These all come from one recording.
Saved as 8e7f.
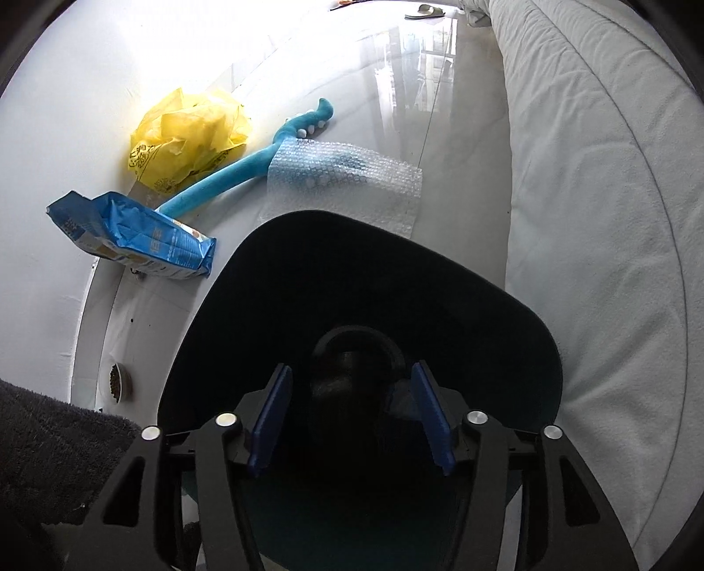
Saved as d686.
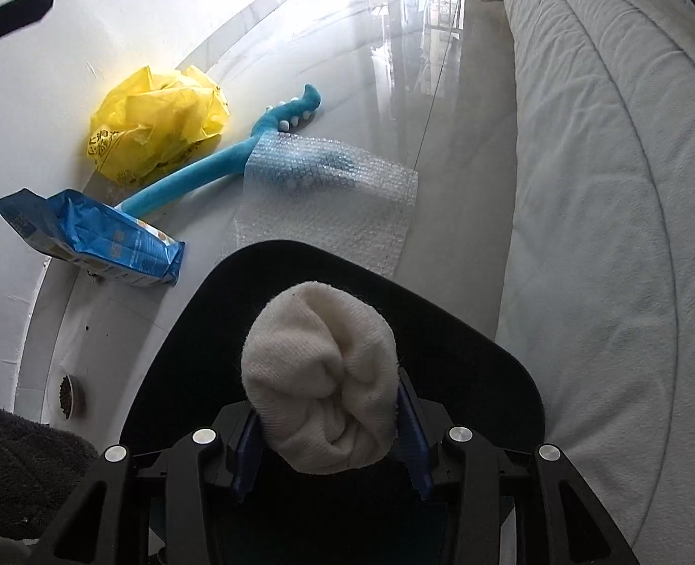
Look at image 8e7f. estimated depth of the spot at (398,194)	17.9 inches
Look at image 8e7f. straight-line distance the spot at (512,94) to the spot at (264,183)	19.4 inches
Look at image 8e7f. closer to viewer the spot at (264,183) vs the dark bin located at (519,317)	the dark bin located at (519,317)
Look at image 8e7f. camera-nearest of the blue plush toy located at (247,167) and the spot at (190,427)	the spot at (190,427)
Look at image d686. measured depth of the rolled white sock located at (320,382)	3.4 inches
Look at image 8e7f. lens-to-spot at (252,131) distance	23.3 inches
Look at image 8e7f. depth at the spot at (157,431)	2.4 inches
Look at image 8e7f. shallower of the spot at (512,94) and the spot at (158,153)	the spot at (512,94)
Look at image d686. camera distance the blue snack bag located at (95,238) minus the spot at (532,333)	6.1 inches
